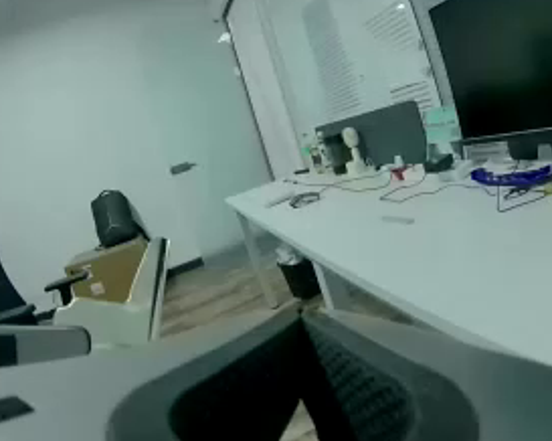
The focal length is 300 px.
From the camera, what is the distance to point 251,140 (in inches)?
112.48

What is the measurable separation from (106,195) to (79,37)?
1572mm

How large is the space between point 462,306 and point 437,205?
0.382 metres

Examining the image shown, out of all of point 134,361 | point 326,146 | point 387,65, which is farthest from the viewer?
point 326,146

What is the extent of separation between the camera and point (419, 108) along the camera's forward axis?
0.946 m

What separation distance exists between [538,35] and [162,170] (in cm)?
283.3

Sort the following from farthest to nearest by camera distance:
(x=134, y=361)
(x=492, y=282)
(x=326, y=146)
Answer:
1. (x=326, y=146)
2. (x=492, y=282)
3. (x=134, y=361)

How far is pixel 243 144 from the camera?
284.7 centimetres

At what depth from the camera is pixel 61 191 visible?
2.597m

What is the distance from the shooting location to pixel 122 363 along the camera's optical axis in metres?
0.073

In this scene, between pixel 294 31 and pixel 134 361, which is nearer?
pixel 134 361

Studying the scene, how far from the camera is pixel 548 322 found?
243 millimetres

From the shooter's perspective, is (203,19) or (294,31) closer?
(294,31)

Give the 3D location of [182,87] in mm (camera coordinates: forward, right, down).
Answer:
(2655, -899, -1221)

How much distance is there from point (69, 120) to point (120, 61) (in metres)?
0.735

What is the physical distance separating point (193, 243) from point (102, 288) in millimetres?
900

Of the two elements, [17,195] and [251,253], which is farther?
[17,195]

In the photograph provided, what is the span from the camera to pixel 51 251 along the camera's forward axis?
2661 millimetres

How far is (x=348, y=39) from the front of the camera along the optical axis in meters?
1.156

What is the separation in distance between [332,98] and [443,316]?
1.375 metres

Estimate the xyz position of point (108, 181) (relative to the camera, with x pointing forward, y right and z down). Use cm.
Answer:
(267.5, -156.7, -32.3)

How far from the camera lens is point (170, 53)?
2576 mm

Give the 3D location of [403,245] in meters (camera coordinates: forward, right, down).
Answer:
(0.532, 0.228, 0.051)
